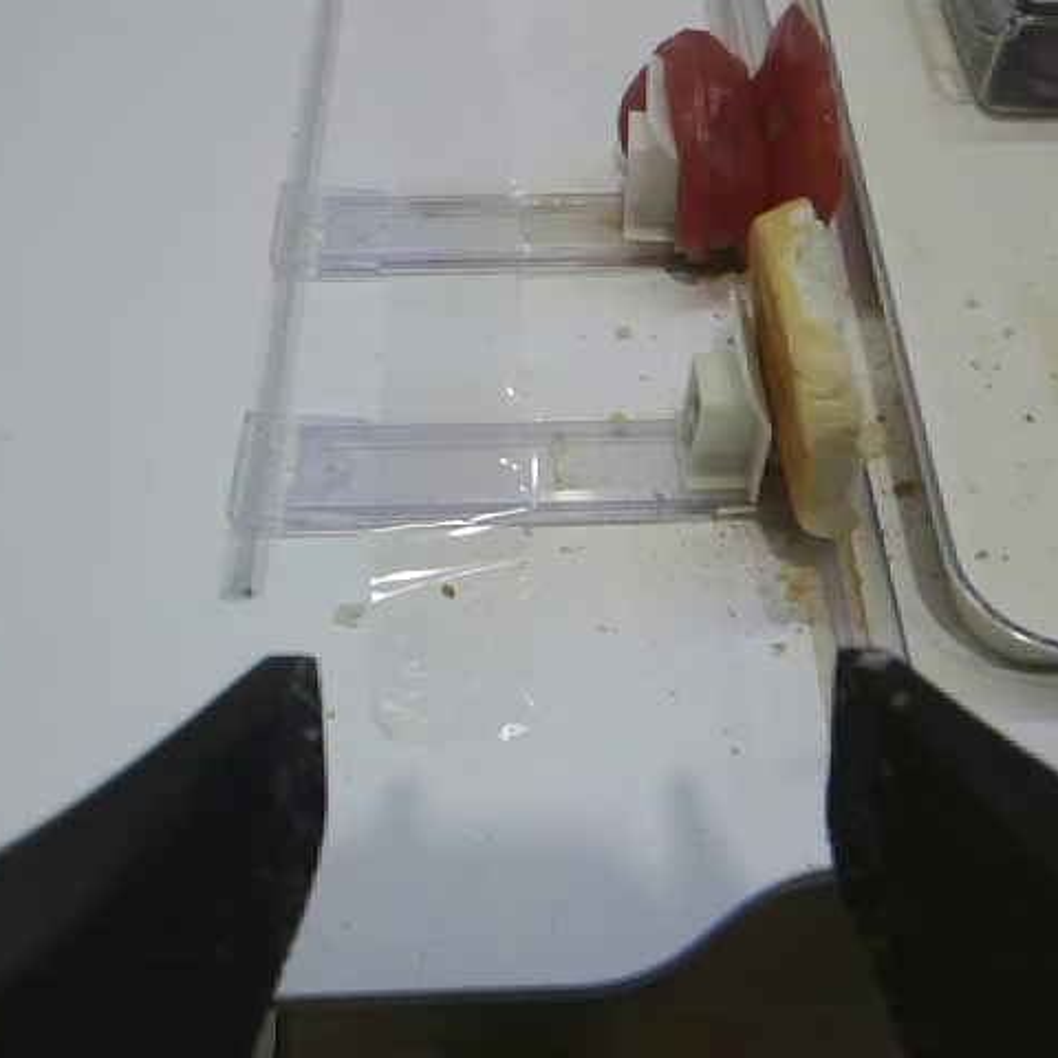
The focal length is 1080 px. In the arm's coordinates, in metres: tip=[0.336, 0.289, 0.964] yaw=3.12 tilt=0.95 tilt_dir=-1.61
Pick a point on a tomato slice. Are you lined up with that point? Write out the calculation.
Tomato slice: pixel (796, 100)
Where the gripper would land, going straight down: (552, 968)
Offset right in the image ≈ 0.075 m
Offset up in the image ≈ 0.242 m
Image right, in the arm's axes = (cos(yaw), sin(yaw)) = (cos(3.12), sin(3.12)) = (-1.000, 0.022)
Image up, in the arm's axes = (-sin(yaw), cos(yaw)) = (-0.022, -1.000)
Move = offset right * image right + offset up * image up = 0.075 * (-1.000, 0.022) + 0.242 * (-0.022, -1.000) = (-0.080, -0.240) m
Goal = tip + move = (0.336, 0.289) + (-0.080, -0.240) = (0.256, 0.049) m
Length of the move = sqrt((-0.080)^2 + (-0.240)^2) = 0.253 m
Lined up (within 0.02 m)? 0.253 >= 0.02, so no
